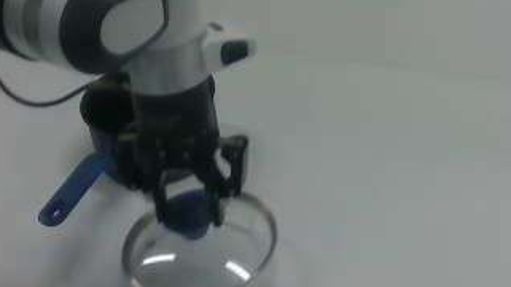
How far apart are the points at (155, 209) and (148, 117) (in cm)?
13.7
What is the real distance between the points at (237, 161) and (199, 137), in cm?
4.4
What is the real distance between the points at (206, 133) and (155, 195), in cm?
10.0
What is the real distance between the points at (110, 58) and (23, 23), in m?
0.08
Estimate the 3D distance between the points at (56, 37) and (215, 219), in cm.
30.3
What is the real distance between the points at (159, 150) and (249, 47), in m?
0.14
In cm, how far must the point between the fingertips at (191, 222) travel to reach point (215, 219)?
3.6
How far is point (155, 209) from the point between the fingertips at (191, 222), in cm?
4.1
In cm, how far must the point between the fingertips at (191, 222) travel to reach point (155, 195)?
5.2
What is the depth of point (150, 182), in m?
0.99
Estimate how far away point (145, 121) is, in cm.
92.3
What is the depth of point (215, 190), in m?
0.97
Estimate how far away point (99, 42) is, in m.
0.78
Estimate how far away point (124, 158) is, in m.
0.98
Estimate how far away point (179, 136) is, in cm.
92.1
